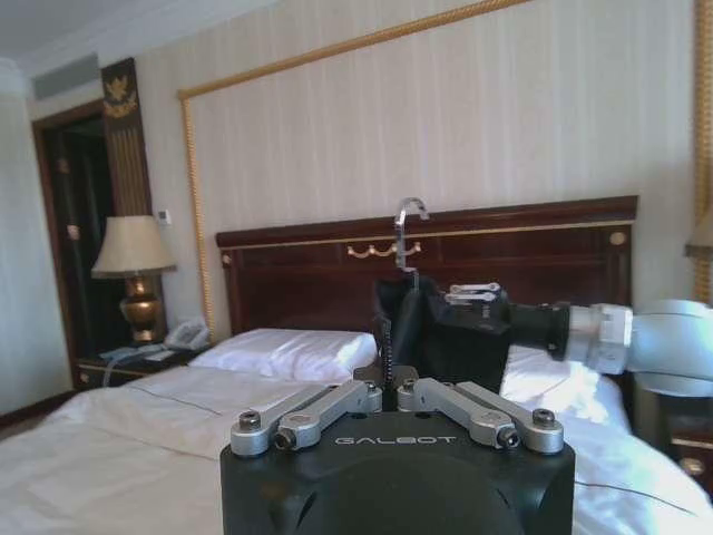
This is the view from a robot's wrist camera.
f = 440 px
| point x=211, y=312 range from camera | 258.7 cm |
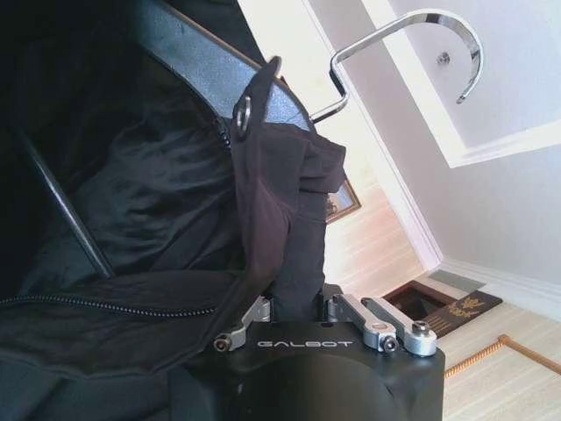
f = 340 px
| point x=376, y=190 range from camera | 302.2 cm |
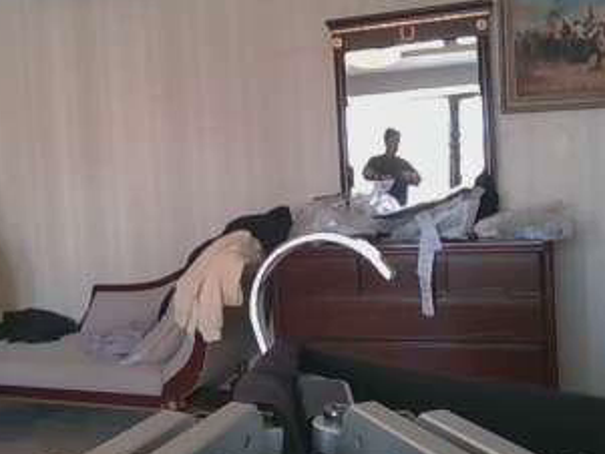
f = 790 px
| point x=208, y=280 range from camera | 324.4 cm |
